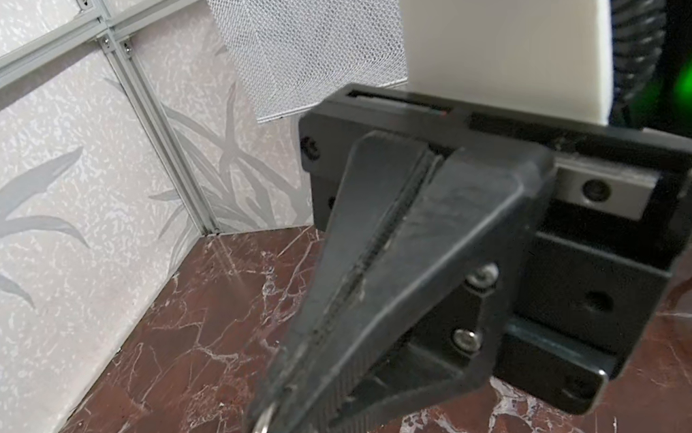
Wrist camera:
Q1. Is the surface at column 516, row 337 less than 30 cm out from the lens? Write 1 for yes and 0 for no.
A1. 1

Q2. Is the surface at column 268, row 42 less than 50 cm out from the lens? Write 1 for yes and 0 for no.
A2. 0

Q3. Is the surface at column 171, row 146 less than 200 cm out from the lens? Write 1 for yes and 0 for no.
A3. 1

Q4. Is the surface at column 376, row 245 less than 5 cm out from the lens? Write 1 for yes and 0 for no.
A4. 0

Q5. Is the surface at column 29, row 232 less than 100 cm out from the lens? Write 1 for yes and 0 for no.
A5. 1

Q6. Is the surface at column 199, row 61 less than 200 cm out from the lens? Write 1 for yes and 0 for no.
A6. 1

